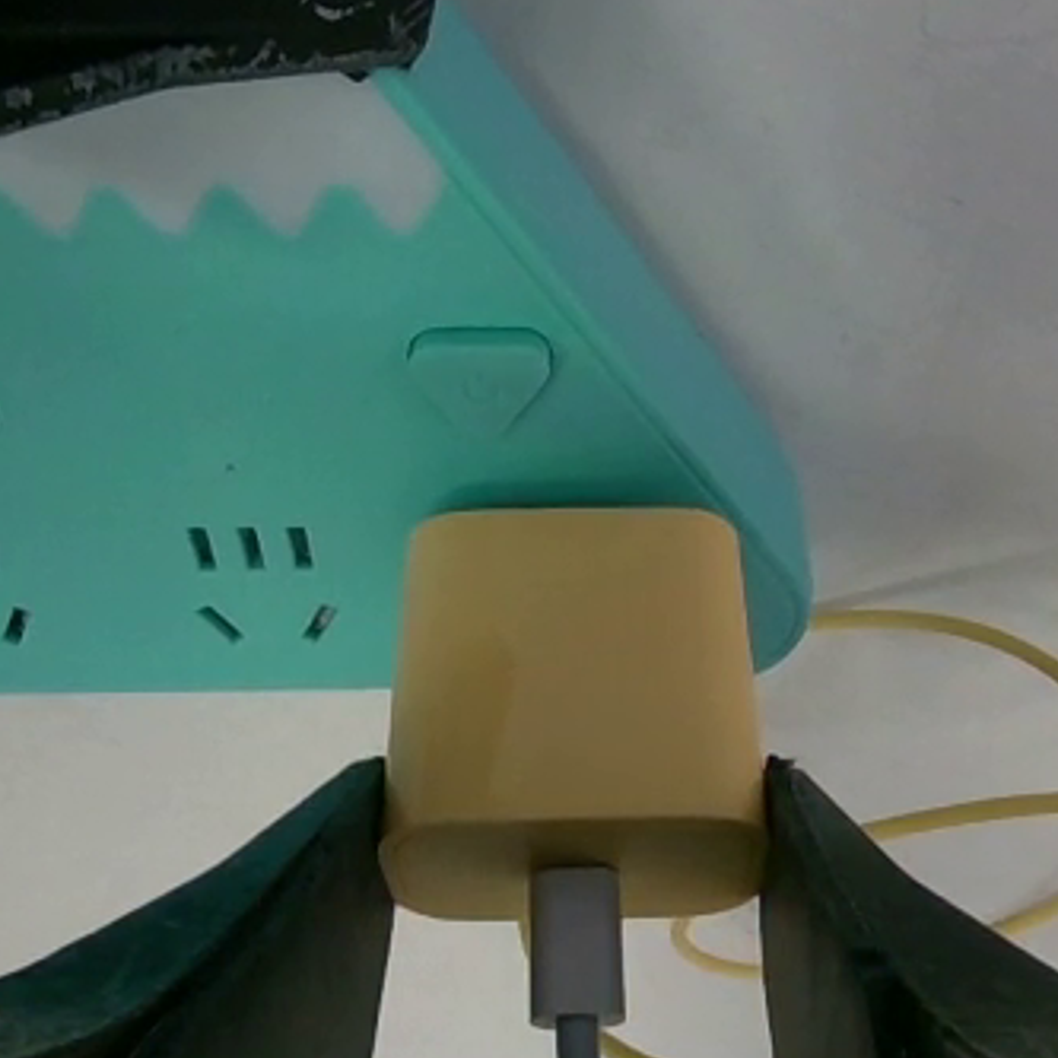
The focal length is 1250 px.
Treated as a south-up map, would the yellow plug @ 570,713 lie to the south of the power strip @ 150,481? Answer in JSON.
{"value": "no"}
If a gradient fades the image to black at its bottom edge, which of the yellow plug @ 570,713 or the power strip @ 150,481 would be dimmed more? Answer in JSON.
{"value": "the yellow plug"}
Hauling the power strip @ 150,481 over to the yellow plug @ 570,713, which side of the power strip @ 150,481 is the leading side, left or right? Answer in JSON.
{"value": "right"}
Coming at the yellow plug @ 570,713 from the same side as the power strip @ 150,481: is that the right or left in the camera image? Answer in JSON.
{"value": "left"}
